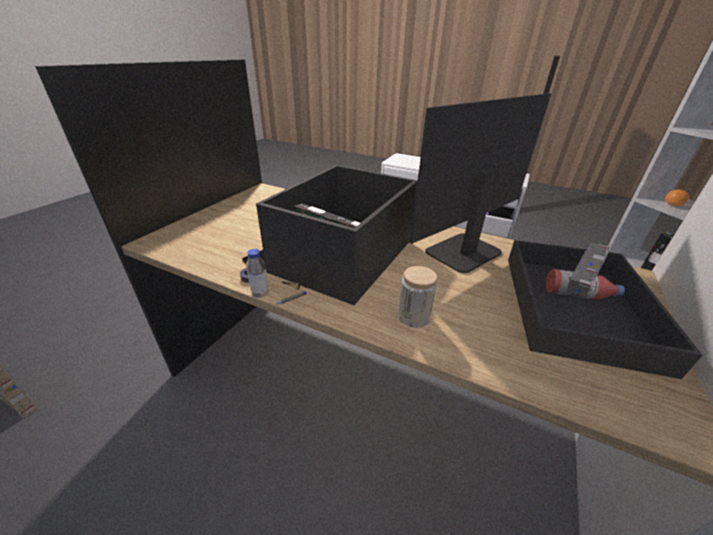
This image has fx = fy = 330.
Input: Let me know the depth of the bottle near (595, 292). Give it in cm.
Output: 88.2 cm
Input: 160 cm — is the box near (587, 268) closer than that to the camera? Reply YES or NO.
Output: YES
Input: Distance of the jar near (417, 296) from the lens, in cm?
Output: 75.4 cm
